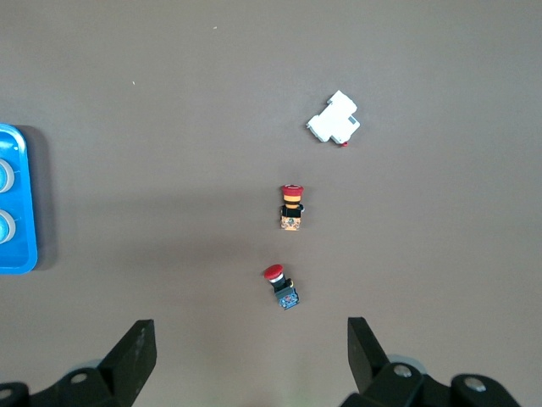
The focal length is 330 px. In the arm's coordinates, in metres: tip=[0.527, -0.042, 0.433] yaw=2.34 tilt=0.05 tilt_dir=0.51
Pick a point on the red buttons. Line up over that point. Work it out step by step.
Red buttons: at (290, 208)
Spot straight below the gripper: (267, 199)
Gap right in the picture ≈ 0.041 m
Gap up in the picture ≈ -0.012 m
Picture right, in the arm's axes = (cos(yaw), sin(yaw)) = (cos(2.34), sin(2.34)) = (-0.696, 0.718)
Picture up, in the arm's axes = (-sin(yaw), cos(yaw)) = (-0.718, -0.696)
Move = gap right * picture right + gap up * picture up = 0.041 * (-0.696, 0.718) + (-0.012) * (-0.718, -0.696) = (-0.020, 0.038) m
Goal = tip + move = (0.527, -0.042) + (-0.020, 0.038) = (0.507, -0.004) m
Length of the move = sqrt((-0.020)^2 + 0.038^2) = 0.043 m
Lined up to begin with (within 0.02 m)? 0.043 >= 0.02, so no
